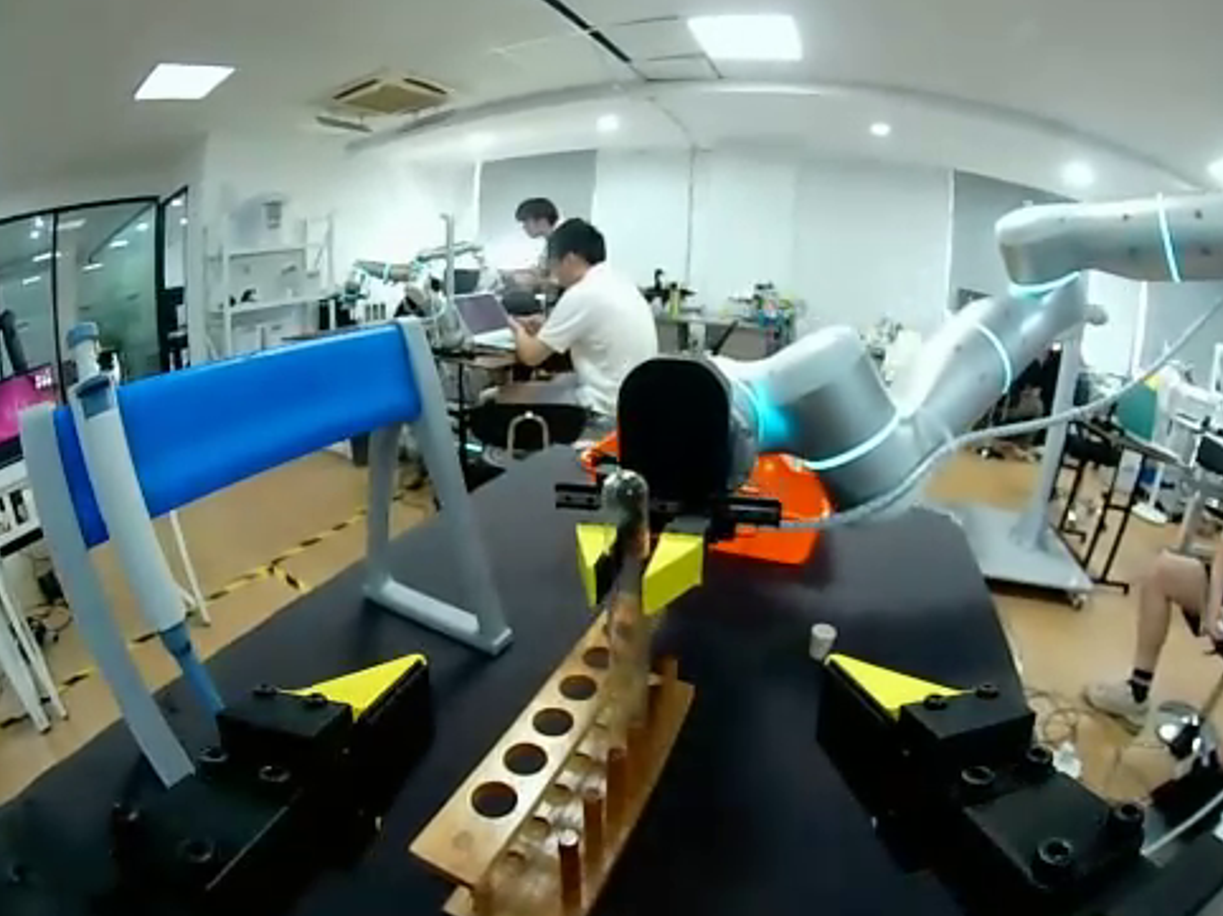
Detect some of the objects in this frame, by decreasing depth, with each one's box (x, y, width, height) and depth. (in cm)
1. laptop: [454, 294, 61, 59], 242.0 cm
2. computer monitor: [454, 294, 56, 43], 239.7 cm
3. orange plastic tray: [581, 431, 249, 135], 68.7 cm

